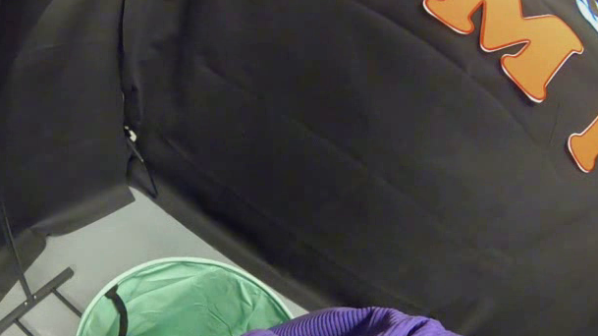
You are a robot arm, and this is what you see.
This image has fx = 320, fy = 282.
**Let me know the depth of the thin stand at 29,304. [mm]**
Around 477 millimetres.

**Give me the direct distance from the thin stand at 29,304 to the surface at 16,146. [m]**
Around 0.445 metres.

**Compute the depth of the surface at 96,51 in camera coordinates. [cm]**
Around 62.0 centimetres.

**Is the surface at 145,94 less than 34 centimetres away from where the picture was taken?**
No.

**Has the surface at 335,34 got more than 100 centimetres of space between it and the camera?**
No.

